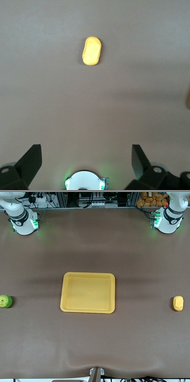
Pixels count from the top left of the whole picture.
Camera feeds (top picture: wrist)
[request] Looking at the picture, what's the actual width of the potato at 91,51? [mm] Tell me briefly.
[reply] Around 58 mm across.
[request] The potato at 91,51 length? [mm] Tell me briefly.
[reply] Probably 93 mm.
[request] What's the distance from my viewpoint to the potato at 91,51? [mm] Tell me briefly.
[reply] Roughly 499 mm from the viewpoint.
